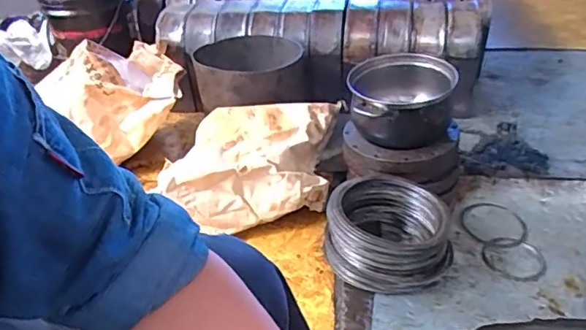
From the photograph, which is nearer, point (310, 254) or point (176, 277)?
point (176, 277)

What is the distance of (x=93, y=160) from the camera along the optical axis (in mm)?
323

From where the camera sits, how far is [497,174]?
1237 millimetres

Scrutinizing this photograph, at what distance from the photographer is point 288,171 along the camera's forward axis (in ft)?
3.59

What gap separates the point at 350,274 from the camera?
95.7cm

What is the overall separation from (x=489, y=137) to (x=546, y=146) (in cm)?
17.0

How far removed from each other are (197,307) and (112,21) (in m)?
1.61

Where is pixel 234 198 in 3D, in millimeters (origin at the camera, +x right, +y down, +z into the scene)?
(-125, 72, 1106)

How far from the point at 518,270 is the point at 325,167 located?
20.40 inches

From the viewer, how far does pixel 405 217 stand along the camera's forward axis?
3.541 ft

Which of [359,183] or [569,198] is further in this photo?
[569,198]

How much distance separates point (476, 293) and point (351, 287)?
0.744ft

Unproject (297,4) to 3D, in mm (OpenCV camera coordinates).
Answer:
(16, -541, 1754)

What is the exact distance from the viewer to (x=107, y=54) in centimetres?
145.3

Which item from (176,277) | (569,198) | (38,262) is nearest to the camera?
(38,262)

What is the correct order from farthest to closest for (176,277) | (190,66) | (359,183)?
(190,66), (359,183), (176,277)

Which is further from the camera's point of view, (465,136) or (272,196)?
(465,136)

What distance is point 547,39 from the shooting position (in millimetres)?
2386

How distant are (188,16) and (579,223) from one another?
1244mm

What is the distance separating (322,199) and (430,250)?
1.087ft

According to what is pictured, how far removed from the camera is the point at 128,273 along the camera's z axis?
0.34 metres

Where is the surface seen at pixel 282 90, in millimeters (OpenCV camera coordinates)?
(-26, -184, 1292)

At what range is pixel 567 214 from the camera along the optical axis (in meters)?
1.14
